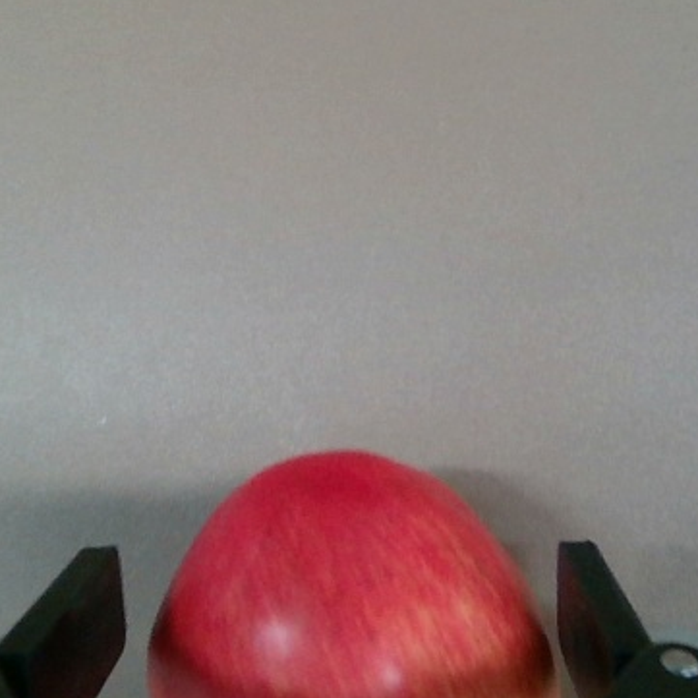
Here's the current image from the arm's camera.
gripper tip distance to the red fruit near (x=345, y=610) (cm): 4.6
